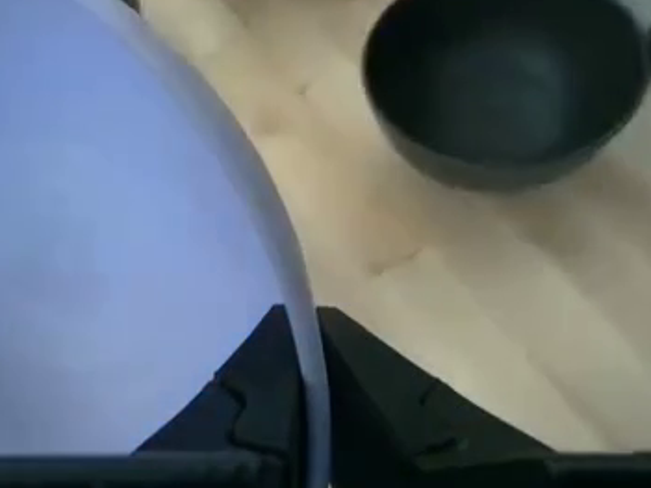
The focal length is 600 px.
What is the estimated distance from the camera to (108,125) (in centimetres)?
10.4

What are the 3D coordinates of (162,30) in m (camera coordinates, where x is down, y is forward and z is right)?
(-0.181, 0.491, -0.139)

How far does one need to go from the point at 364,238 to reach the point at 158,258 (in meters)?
0.277

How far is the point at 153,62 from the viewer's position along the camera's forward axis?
0.254ft

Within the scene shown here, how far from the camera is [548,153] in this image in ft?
1.264

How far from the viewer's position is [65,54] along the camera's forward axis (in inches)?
3.85

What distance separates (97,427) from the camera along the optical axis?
12.9 cm

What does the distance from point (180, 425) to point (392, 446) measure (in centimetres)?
2.2

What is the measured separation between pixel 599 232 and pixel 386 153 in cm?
13.7

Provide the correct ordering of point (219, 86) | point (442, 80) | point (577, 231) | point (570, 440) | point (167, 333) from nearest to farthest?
point (167, 333), point (570, 440), point (577, 231), point (442, 80), point (219, 86)

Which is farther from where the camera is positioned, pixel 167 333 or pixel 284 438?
pixel 167 333

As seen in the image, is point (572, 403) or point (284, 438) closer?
point (284, 438)

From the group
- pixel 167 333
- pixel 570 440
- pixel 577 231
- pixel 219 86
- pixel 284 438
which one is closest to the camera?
pixel 284 438

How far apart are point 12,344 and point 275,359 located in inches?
3.29

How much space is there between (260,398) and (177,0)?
0.508m

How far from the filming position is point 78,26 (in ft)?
0.306

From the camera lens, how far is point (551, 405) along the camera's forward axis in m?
0.332

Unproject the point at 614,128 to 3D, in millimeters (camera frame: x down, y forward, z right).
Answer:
(-58, 316, 143)

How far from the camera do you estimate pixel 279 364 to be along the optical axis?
8.0 centimetres

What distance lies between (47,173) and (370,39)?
27.3 centimetres

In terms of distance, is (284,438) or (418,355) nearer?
(284,438)

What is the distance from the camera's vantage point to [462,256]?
0.374 m

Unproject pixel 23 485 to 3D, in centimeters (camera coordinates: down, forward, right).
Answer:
(1.4, 3.3, -1.7)
